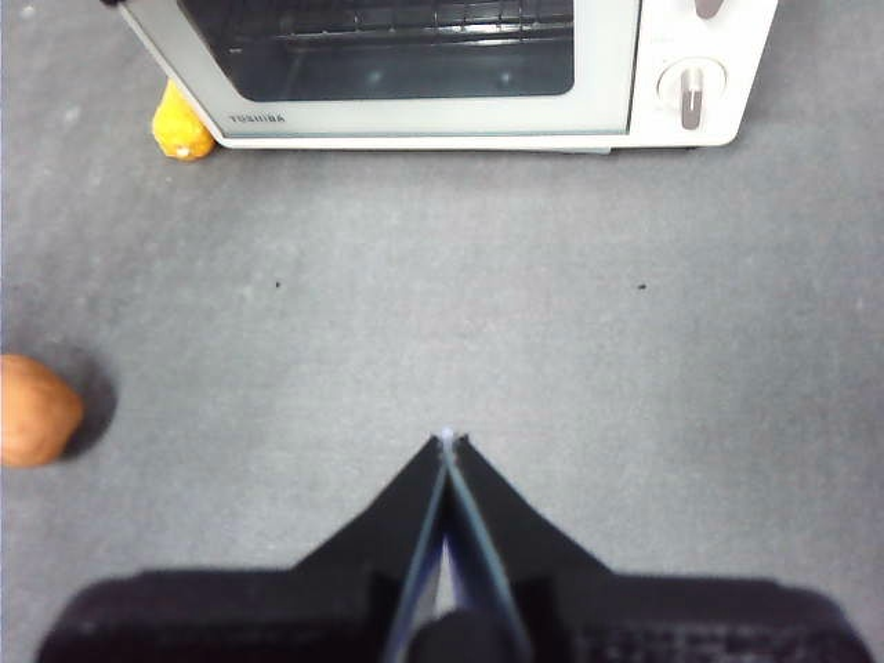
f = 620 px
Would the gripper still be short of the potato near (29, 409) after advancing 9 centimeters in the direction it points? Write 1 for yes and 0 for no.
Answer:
1
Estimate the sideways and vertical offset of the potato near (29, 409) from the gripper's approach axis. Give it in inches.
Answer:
The gripper should go 10.0 inches to the left and 4.3 inches down.
